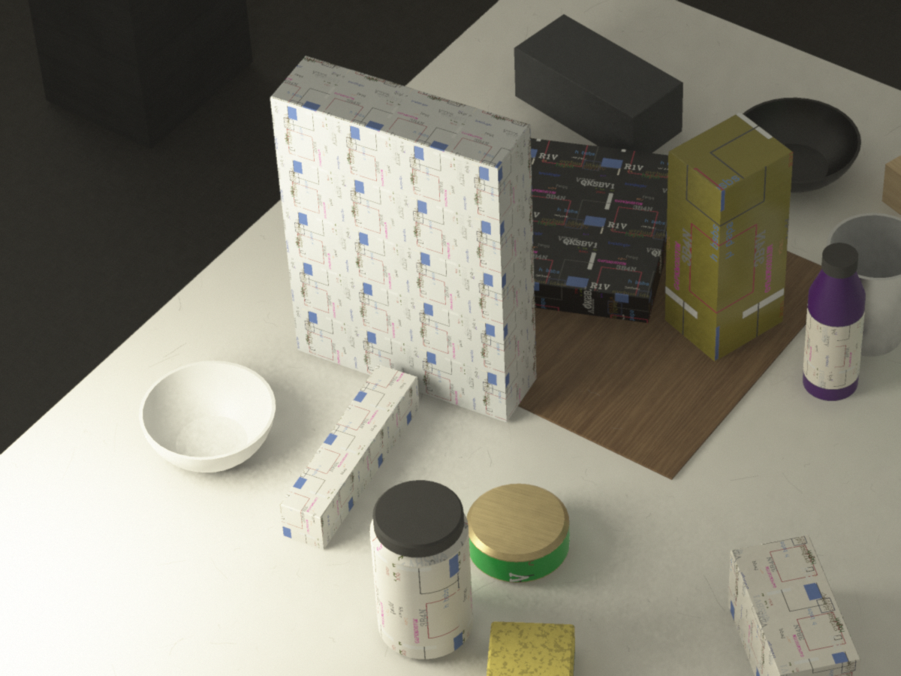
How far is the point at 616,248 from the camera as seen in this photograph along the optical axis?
257.4 cm

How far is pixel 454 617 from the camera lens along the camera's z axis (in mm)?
2264

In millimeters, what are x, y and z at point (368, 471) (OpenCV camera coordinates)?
(-69, 112, 2421)

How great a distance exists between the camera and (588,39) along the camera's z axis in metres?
2.742

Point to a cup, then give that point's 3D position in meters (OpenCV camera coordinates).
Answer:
(876,276), at (0.376, -0.054, 2.529)

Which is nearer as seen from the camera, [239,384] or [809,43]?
[239,384]

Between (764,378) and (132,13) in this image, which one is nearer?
(764,378)

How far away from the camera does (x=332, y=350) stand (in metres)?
2.519

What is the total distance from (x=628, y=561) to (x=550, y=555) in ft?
0.231

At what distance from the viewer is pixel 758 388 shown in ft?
8.177

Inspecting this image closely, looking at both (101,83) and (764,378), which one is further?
(101,83)

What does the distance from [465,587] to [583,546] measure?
0.152 meters

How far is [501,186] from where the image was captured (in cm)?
228.4

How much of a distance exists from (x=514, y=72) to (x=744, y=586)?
70.3 cm

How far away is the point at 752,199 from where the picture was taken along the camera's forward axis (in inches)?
94.74

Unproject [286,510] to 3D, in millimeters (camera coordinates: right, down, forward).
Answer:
(-135, 142, 2366)

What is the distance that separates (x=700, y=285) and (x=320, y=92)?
1.249 ft

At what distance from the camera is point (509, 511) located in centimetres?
235.6
